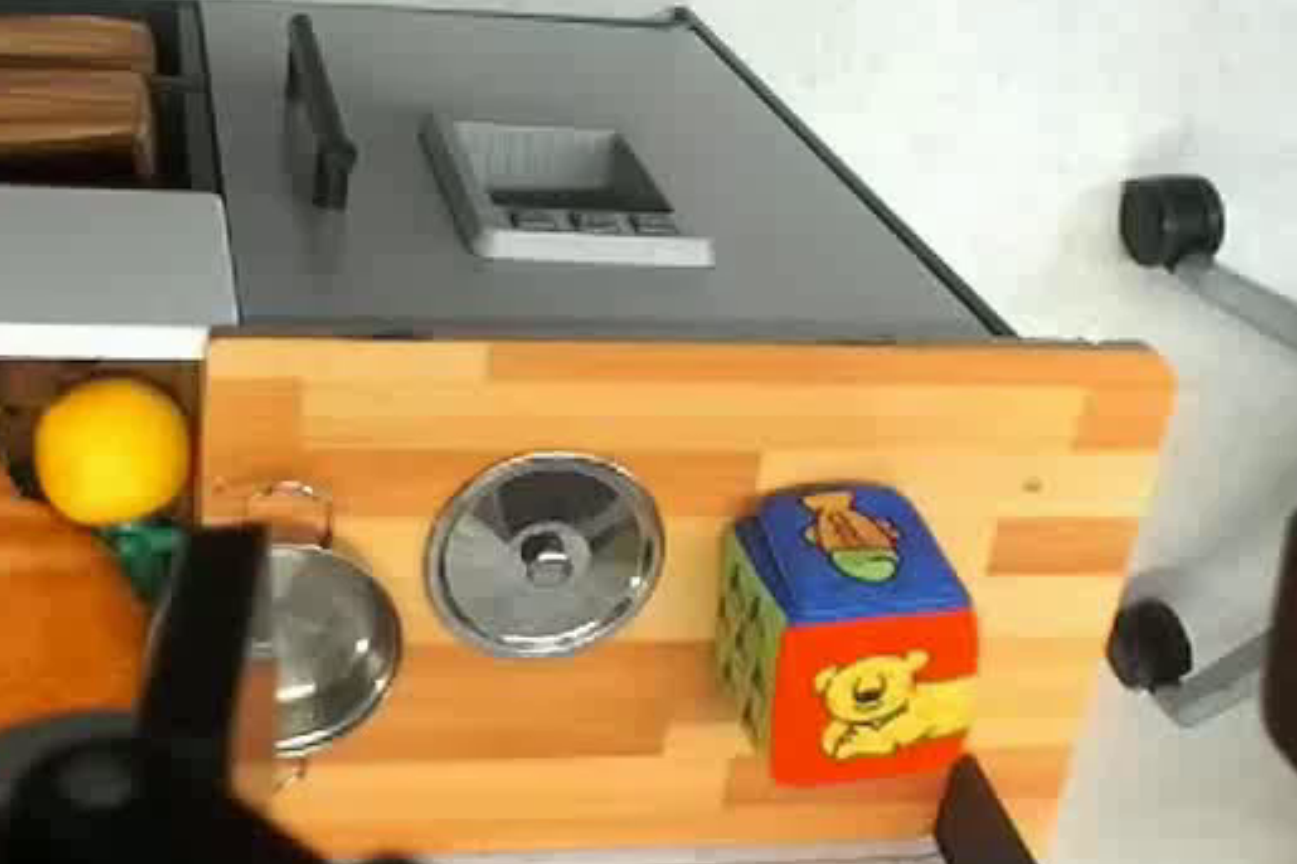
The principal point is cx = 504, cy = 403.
<question>Please state where the yellow ball is relative to the camera as three numbers (x, y, z) in inches, using axes x right, y forward, z up.</question>
<answer>(-5.6, 27.9, -0.5)</answer>
<question>in camera coordinates (x right, y forward, z up), what is the position of the lid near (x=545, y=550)? use inches.</question>
<answer>(0.8, 28.4, -2.3)</answer>
